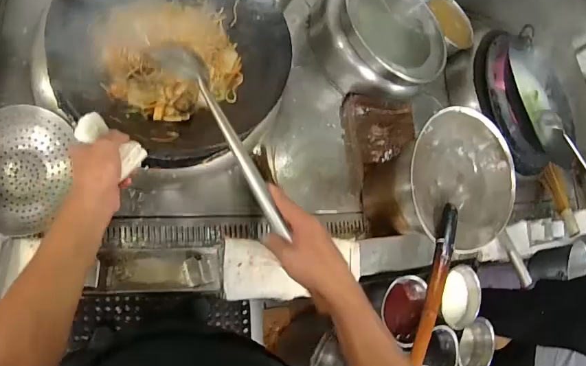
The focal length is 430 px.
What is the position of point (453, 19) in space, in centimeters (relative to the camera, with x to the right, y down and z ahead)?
(53.7, -51.3, 123.1)

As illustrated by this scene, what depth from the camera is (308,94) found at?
3.497 ft

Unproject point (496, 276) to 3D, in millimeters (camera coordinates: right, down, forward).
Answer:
(1153, 509, 2124)

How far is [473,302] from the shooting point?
1.031 meters

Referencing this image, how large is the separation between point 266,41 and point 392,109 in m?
0.461

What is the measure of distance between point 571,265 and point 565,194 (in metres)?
0.523

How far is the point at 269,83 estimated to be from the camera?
79.7cm

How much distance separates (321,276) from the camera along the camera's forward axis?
1.743ft

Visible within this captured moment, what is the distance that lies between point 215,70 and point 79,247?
0.472 meters

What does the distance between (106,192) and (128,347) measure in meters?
0.202

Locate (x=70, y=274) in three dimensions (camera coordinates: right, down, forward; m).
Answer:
(-0.242, 0.104, 0.415)

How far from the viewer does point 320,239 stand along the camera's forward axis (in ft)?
1.800

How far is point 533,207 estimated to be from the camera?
1525 mm

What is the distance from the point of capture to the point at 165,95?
2.424 feet

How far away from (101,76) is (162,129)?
5.88 inches

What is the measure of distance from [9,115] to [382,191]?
2.838 ft

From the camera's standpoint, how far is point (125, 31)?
28.45 inches

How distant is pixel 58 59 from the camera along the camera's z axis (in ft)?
2.056
